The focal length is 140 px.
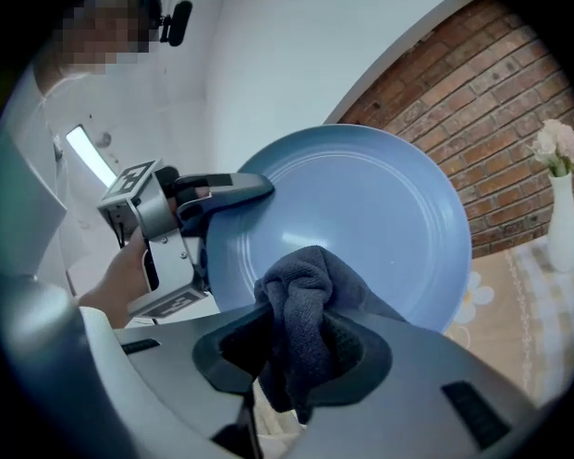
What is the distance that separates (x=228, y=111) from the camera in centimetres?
100.3

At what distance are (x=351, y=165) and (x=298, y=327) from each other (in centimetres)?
16.3

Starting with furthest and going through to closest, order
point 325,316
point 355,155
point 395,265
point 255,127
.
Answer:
point 255,127 > point 355,155 > point 395,265 > point 325,316

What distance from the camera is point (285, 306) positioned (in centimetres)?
8.7

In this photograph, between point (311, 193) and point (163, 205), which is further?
point (311, 193)

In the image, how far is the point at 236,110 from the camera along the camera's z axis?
0.909 metres

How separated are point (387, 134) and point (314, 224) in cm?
12.8

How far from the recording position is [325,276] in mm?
92

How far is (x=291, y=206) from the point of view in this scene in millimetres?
163

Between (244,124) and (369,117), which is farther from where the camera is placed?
(244,124)

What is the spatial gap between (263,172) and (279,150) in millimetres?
34

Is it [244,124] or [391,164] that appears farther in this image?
[244,124]

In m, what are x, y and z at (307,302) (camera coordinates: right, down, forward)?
(0.013, 0.046, 0.081)

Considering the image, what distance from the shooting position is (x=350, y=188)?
142 millimetres

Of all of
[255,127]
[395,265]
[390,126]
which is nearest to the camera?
[395,265]

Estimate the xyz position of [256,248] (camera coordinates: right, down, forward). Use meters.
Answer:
(-0.036, 0.023, 0.160)

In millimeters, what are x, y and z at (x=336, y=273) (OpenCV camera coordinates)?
(38, 34, 99)

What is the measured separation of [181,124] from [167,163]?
893mm

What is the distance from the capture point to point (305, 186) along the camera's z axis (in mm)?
161

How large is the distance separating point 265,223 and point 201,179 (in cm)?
8.4

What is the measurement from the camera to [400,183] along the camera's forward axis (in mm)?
116

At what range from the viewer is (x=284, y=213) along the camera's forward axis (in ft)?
0.535

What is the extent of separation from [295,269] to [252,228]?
0.089m
